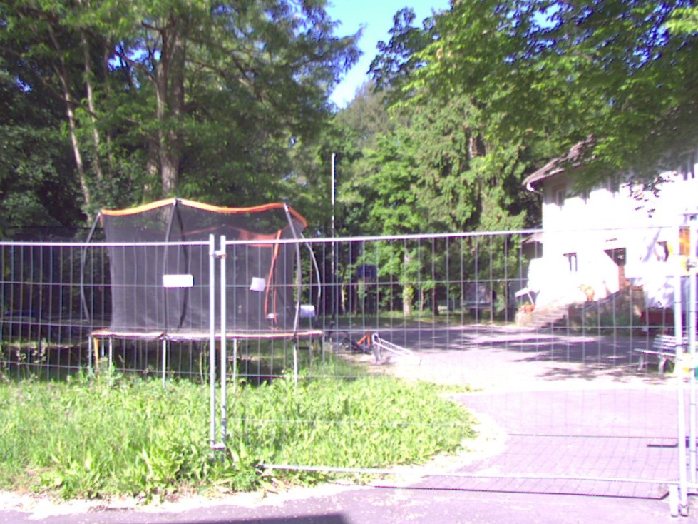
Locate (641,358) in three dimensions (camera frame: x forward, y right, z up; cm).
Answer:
(1931, 744, -241)

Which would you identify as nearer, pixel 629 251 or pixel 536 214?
pixel 629 251

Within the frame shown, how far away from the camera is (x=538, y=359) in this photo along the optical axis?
19.0 meters

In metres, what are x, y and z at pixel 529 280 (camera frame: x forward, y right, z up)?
(42.46, 10.20, -1.04)

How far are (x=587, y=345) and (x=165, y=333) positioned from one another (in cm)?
1686

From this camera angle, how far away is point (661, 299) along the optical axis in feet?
98.5

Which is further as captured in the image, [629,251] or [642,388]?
[629,251]

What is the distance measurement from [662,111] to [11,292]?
11898 millimetres

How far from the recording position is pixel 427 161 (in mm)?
41047

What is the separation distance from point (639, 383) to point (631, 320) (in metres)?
15.7

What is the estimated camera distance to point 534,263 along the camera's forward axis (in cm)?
4184

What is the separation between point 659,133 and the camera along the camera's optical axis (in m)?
14.5

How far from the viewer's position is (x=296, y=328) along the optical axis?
10.1 meters

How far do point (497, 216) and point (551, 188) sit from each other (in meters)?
3.95

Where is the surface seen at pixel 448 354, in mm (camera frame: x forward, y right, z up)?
(20700, 2783, -2562)

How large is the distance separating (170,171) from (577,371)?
11106mm

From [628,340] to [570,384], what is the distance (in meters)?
14.0

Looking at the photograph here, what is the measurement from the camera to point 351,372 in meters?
13.8

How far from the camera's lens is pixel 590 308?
106 ft

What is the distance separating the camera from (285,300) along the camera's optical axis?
10.3 metres

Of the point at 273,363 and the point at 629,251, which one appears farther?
the point at 629,251

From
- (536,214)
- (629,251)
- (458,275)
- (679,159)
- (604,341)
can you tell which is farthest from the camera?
(536,214)

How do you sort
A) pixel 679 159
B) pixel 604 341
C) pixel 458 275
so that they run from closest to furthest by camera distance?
pixel 679 159 → pixel 604 341 → pixel 458 275
